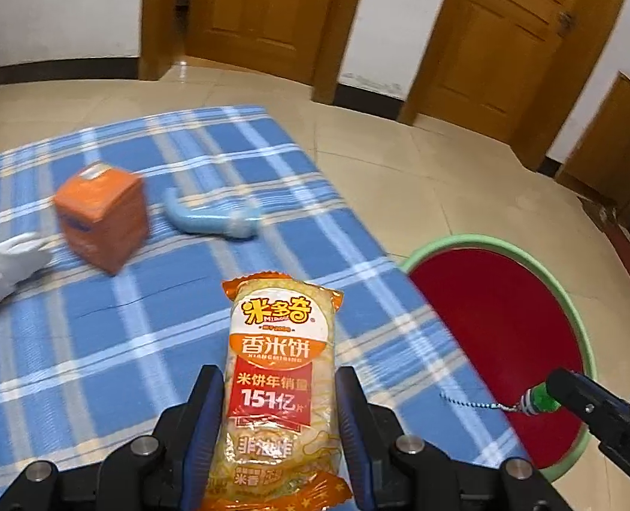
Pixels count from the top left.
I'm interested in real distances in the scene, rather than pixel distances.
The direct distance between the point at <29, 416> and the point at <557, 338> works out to 459 mm.
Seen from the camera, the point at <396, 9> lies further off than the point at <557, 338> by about 1044 mm.
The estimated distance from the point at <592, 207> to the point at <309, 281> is 2500 mm.
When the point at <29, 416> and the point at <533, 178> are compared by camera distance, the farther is the point at <533, 178>.
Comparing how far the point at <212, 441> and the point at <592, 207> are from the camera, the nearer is the point at <212, 441>.
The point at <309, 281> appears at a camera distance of 240 mm.
